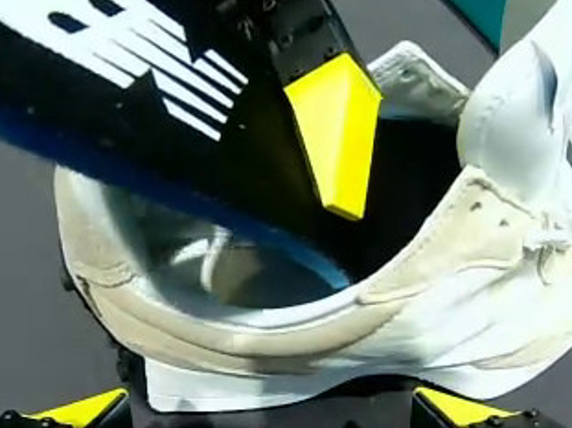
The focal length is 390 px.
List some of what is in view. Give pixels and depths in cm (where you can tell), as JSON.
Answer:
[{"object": "shoe", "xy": [447, 296], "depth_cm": 10.6}, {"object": "insole", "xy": [100, 39]}]

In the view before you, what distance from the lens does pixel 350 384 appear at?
0.558ft

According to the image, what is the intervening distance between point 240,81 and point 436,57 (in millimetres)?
320

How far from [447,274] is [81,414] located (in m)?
0.11

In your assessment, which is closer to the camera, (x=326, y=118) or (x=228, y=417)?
(x=326, y=118)

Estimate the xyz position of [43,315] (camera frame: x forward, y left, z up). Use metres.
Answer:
(0.182, 0.136, -0.053)

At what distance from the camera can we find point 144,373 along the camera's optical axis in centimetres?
16.6

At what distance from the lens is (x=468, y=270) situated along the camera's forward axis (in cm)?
10.5

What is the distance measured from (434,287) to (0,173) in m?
0.30

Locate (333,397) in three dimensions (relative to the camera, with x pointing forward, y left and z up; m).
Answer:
(0.167, -0.023, -0.085)

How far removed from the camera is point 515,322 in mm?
132

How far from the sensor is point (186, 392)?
151mm

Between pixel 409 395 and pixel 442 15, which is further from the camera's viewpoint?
pixel 442 15

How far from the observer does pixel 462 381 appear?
152mm

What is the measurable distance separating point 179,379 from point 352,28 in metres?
0.35

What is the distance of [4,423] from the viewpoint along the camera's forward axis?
0.202 ft

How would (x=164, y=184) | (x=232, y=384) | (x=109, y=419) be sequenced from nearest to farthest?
(x=164, y=184) < (x=109, y=419) < (x=232, y=384)

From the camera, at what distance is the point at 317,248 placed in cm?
8.6
